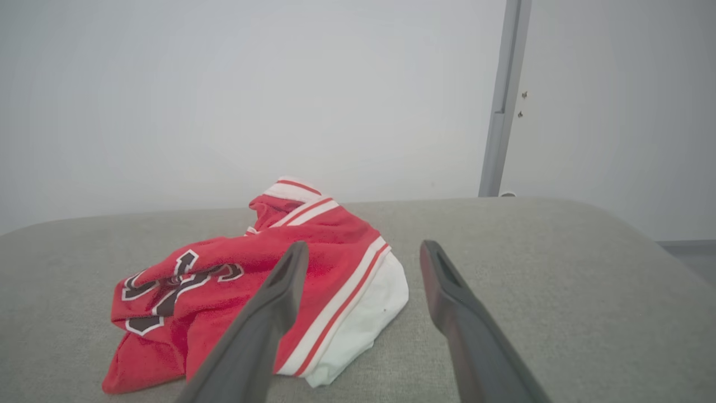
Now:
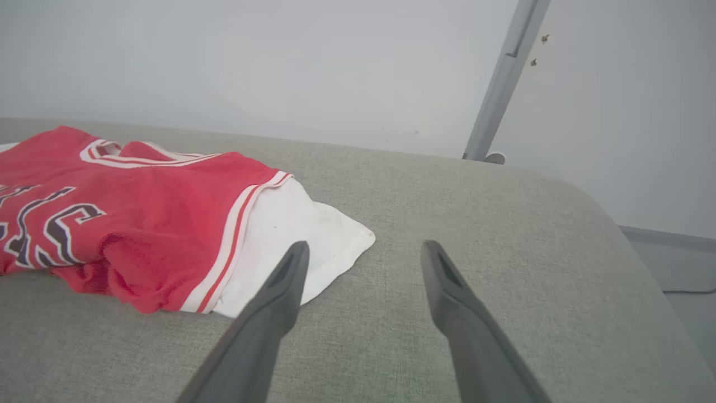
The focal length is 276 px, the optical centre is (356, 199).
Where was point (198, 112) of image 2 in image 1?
[246, 193]
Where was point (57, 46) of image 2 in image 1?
[131, 154]
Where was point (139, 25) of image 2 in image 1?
[202, 131]
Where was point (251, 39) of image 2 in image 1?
[291, 130]
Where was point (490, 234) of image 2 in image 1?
[524, 245]
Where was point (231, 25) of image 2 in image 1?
[275, 122]
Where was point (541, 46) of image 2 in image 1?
[523, 101]
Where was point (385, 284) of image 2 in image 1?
hidden
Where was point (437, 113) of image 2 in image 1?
[449, 165]
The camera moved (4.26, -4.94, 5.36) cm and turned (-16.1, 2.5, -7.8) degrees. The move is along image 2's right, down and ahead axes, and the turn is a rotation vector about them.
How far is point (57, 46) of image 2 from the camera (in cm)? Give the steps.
Same point in image 1: (131, 154)
Lens distortion: too large to triangulate
Depth by eye ≈ 45.2 cm
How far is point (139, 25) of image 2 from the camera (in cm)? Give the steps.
Same point in image 1: (202, 131)
Lens distortion: too large to triangulate
Depth by eye ≈ 42.3 cm
